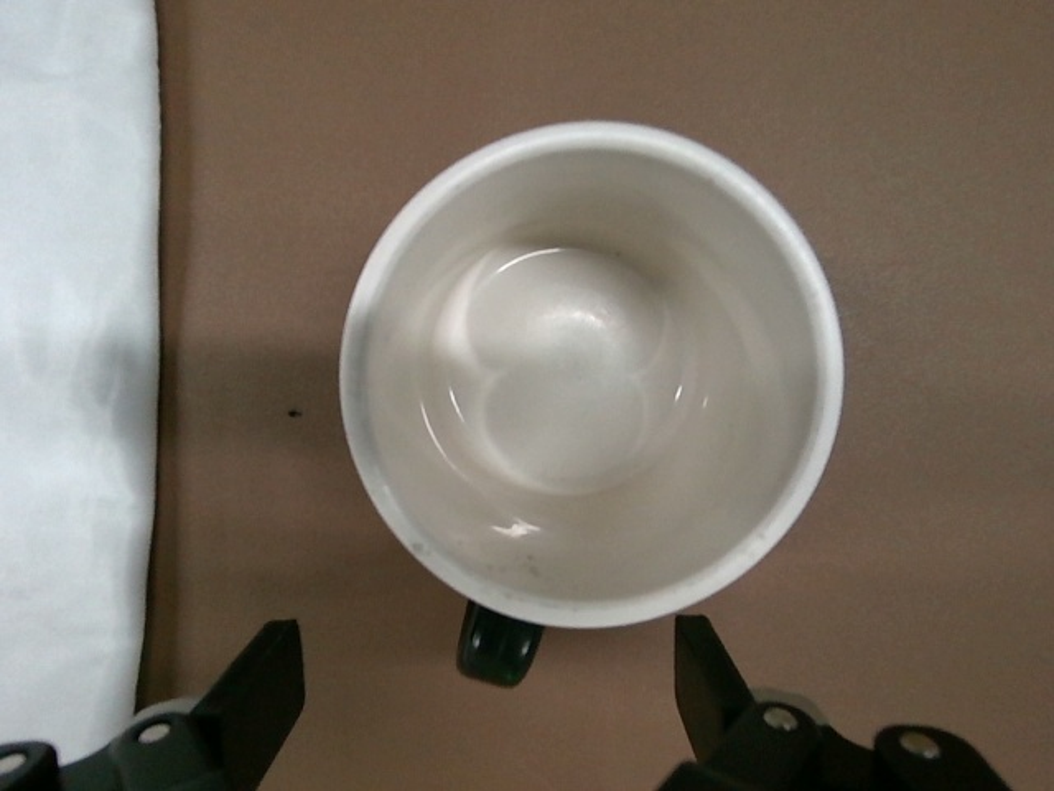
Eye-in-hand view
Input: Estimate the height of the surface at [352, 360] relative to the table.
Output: ~3.4 in
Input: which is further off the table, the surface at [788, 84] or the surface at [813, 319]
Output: the surface at [813, 319]
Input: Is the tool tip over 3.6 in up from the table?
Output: no
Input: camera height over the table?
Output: ~8.1 in
